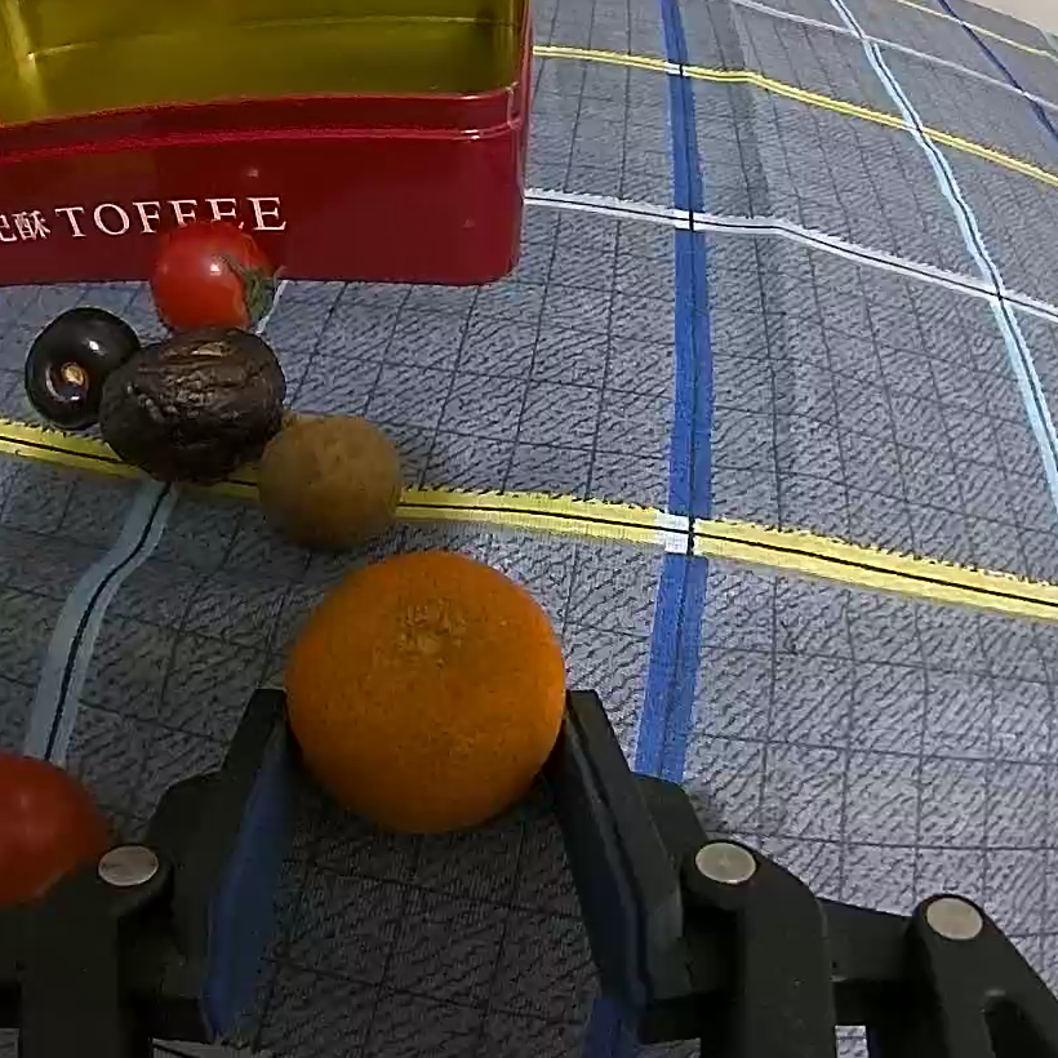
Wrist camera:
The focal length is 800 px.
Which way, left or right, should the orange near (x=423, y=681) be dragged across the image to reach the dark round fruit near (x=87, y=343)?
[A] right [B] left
B
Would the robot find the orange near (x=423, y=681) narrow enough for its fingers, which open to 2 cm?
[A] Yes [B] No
B
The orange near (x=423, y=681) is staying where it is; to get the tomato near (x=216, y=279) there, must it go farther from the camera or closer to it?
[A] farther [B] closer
B
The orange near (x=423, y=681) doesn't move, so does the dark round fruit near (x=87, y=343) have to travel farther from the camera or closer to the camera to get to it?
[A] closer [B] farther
A
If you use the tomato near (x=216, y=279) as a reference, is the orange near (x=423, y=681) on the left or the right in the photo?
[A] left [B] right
B
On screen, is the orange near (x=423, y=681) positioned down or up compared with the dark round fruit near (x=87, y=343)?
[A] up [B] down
B
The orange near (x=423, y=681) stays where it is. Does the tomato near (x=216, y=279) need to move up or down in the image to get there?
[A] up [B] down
B
